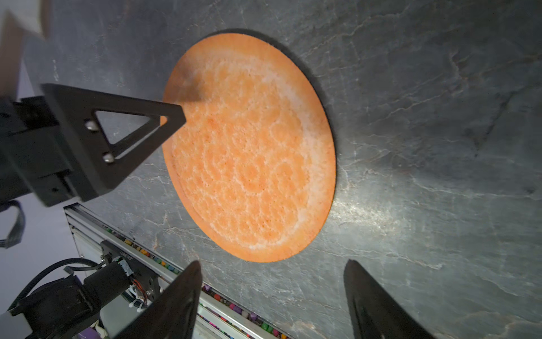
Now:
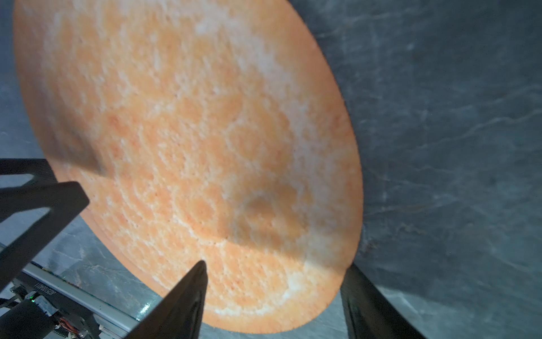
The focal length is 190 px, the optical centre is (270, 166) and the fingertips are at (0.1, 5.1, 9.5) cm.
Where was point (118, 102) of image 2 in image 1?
[216, 111]
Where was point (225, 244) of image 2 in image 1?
[262, 194]
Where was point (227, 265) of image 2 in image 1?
[262, 208]
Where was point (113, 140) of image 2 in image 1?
[207, 131]
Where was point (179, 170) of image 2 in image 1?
[242, 148]
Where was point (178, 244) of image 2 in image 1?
[233, 196]
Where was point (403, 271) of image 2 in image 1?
[371, 200]
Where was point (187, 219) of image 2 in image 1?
[241, 178]
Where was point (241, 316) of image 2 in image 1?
[266, 248]
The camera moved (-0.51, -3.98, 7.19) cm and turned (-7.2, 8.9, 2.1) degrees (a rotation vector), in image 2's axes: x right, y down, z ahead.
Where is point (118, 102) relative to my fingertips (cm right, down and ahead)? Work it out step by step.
In image 1: (216, 111)
Lens distortion: small
With the camera's turn undone = (216, 111) rotated by (7.2, -8.9, -2.1) degrees = (176, 82)
Parallax in x = 176 − 118 = 58 px
Pixels from centre = 176 − 270 = -94 px
Depth = (focal length × move right − pixels from centre × move ahead) ÷ parallax = (190 × (-0.51) − (-94) × 7.19) ÷ 58 = (-96.9 − (-675.86)) ÷ 58 = 578.96 ÷ 58 = 10.0 cm
Right of the camera ≈ -8.0 cm
Down from the camera ≈ -3.1 cm
From the fingertips = (right, down, depth) − fingertips = (-8.0, -3.1, 10.0) − (0.1, 5.1, 9.5) = (-8.1, -8.2, 0.5) cm
Between the fingers? no
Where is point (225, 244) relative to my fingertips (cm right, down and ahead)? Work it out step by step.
In image 1: (262, 194)
Lens distortion: small
With the camera's turn undone = (262, 194) rotated by (7.2, -8.9, -2.1) degrees = (233, 171)
Parallax in y = 171 − 244 = -73 px
Pixels from centre = 171 − 166 = 5 px
Depth = (focal length × move down − pixels from centre × move ahead) ÷ parallax = (190 × (-3.98) − 5 × 7.19) ÷ (-73) = (-756.2 − 35.95) ÷ (-73) = -792.15 ÷ (-73) = 10.9 cm
Right of the camera ≈ -2.6 cm
Down from the camera ≈ 4.2 cm
From the fingertips = (right, down, depth) − fingertips = (-2.6, 4.2, 10.9) − (0.1, 5.1, 9.5) = (-2.7, -0.9, 1.4) cm
Between the fingers? no
